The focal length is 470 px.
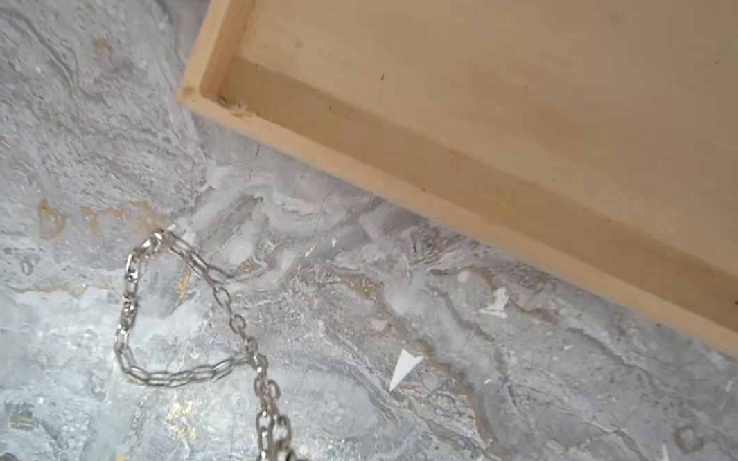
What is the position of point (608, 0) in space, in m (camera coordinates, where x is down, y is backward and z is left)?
(-0.089, -0.212, -0.096)

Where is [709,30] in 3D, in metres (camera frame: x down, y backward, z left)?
(-0.077, -0.219, -0.138)

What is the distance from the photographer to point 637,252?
22.3 centimetres

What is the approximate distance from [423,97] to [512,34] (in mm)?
44

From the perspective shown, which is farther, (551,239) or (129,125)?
(551,239)

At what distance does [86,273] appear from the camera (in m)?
0.190

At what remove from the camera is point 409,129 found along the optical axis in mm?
204

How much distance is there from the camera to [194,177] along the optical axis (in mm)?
194

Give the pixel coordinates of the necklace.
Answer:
(127, 306)

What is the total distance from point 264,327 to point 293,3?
0.430 ft

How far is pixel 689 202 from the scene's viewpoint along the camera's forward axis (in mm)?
225

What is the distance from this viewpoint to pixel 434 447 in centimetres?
22.1

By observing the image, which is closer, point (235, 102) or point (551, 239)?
point (235, 102)

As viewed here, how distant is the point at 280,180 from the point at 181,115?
50 millimetres

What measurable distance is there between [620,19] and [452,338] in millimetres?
143

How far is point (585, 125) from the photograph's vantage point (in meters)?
0.215

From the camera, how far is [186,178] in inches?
7.62
